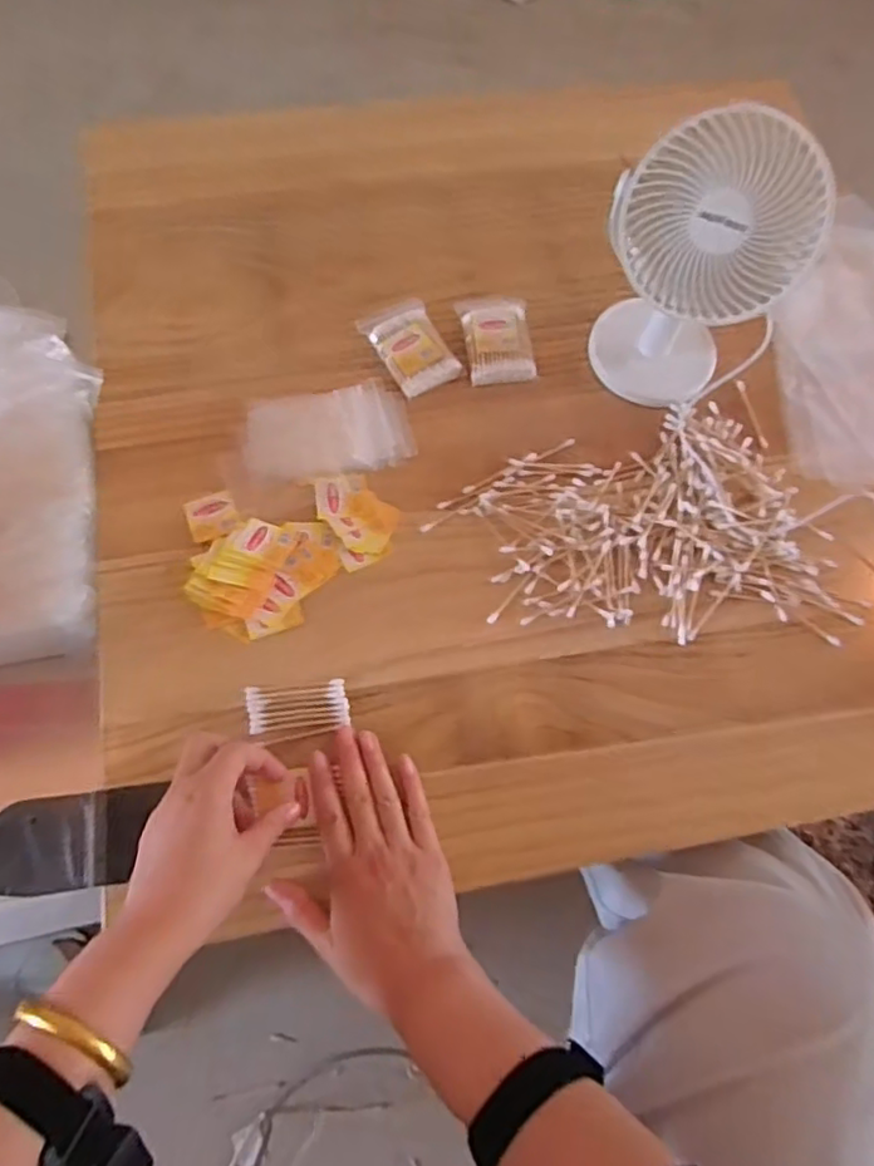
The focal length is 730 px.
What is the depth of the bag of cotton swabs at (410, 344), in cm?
66.9
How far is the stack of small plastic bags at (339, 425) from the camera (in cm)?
62.2
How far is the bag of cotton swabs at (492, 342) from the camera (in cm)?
67.7
